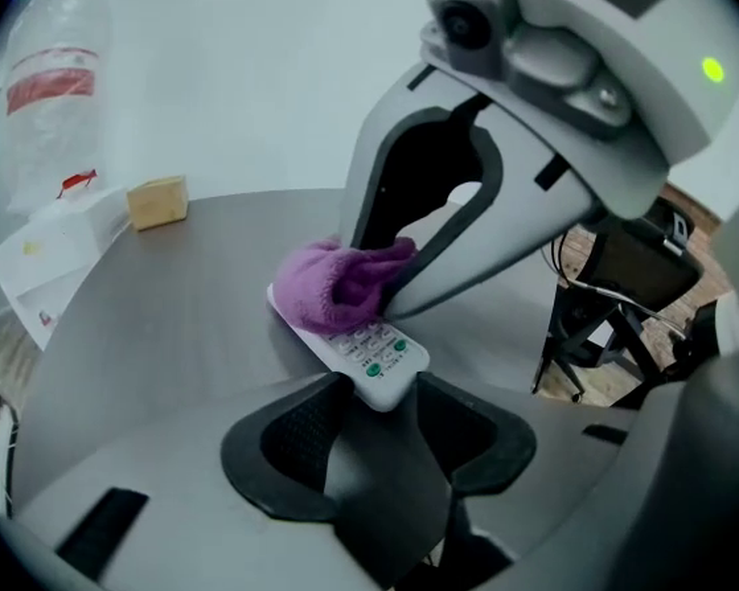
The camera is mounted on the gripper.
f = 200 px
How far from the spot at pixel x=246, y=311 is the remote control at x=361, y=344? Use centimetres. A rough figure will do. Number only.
11
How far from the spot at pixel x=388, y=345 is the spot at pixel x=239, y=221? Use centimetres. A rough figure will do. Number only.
38
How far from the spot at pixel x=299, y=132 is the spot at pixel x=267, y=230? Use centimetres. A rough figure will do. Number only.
52
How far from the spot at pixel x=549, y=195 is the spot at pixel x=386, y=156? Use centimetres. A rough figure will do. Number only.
8
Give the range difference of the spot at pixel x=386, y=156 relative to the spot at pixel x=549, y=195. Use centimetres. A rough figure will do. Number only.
4
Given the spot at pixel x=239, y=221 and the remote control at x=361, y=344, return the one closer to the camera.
remote control at x=361, y=344
